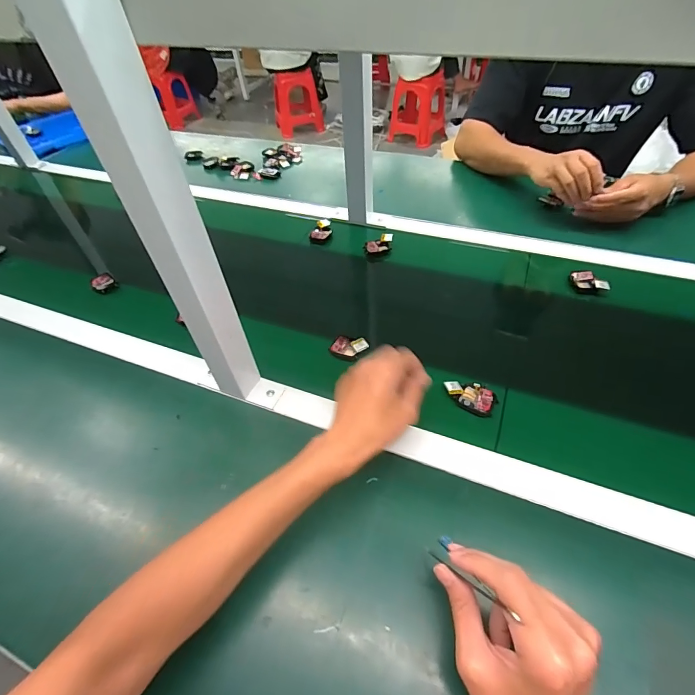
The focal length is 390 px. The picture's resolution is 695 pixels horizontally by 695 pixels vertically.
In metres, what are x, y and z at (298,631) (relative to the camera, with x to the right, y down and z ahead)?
(-0.043, 0.247, 0.339)

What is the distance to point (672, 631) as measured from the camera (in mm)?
318

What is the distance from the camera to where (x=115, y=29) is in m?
0.238

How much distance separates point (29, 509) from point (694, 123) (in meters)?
1.305

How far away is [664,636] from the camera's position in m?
0.317

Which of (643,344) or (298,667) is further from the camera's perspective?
(643,344)

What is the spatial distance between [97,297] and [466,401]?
2.259 ft

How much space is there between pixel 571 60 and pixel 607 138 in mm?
185

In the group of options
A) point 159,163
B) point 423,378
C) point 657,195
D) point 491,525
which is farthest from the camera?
point 657,195

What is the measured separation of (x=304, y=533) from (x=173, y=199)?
0.332 metres

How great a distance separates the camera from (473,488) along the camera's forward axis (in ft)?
1.328

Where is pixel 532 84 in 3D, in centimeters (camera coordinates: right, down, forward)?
(40.4, -57.2, 83.9)

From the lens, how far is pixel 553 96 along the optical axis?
0.841 metres

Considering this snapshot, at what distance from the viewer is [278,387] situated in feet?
1.694

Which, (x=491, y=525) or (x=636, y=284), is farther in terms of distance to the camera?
(x=636, y=284)

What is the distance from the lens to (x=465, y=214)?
82.0cm

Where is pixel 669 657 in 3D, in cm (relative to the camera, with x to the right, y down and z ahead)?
(25.8, 24.8, 31.0)

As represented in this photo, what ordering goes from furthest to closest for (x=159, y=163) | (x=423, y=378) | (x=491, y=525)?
(x=423, y=378) > (x=491, y=525) > (x=159, y=163)

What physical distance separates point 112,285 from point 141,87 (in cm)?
48.5

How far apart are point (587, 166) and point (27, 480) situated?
90.5 centimetres

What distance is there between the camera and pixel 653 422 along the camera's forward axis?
48.32 inches

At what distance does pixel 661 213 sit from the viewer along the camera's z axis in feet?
2.341
